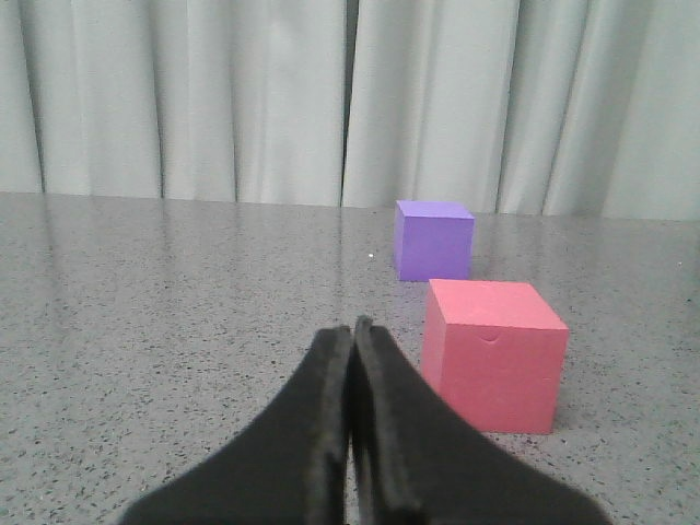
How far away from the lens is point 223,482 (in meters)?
0.063

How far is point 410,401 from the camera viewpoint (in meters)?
0.084

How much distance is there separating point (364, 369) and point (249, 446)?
0.031 metres

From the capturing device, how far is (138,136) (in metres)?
0.699

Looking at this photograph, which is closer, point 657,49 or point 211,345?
point 211,345

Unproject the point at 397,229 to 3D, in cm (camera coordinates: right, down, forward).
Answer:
(4.4, -0.9, 50.0)

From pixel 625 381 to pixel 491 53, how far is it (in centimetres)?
45.5

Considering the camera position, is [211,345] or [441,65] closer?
[211,345]

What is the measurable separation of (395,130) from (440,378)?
19.38 inches

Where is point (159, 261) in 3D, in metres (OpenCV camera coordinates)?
(-0.176, 0.022, 0.495)

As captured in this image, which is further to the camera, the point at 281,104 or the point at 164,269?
the point at 281,104

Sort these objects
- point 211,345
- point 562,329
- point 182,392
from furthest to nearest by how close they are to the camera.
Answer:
point 211,345 → point 182,392 → point 562,329

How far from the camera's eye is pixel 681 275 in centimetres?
52.4

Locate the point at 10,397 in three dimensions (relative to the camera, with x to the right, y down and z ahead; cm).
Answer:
(-18.1, 8.5, 28.7)

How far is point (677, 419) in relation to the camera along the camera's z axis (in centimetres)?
29.5

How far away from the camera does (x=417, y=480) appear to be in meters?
0.063

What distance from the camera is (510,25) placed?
0.649 meters

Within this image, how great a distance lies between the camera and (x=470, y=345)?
0.857 feet

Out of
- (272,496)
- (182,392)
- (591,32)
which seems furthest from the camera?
(591,32)

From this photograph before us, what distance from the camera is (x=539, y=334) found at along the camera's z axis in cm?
25.9

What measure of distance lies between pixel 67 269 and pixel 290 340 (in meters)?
0.234

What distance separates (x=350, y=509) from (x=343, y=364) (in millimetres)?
158

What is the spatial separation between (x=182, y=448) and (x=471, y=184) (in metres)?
0.550
